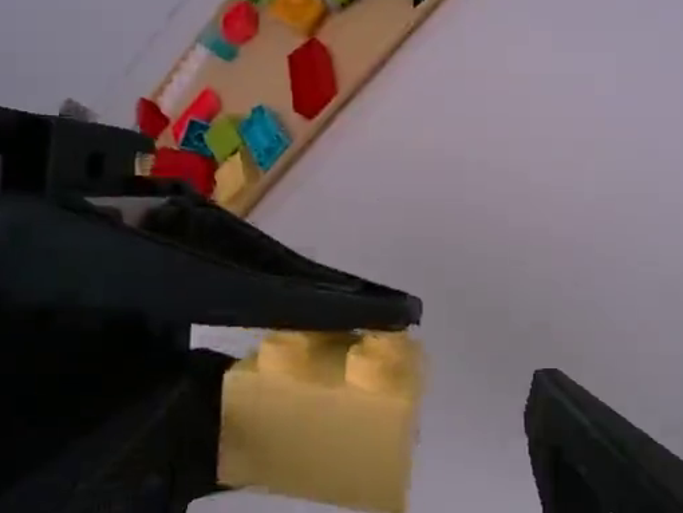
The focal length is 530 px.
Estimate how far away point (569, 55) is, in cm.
32.3
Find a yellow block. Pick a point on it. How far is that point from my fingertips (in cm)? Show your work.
Where the fingertips would meet: pixel (364, 401), depth ≈ 9.5 cm
Yellow block: pixel (316, 435), depth ≈ 8.7 cm
Forward = object depth - fingertip depth = 8.7 - 9.5 = -0.8 cm
Right of the fingertips ≈ -0.8 cm
Down from the fingertips ≈ 0.3 cm
Distance = sqrt(forward^2 + right^2 + down^2) = sqrt((-0.8)^2 + (-0.8)^2 + 0.3^2) = 1.2 cm
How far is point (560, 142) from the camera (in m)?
0.307
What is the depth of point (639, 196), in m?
0.271
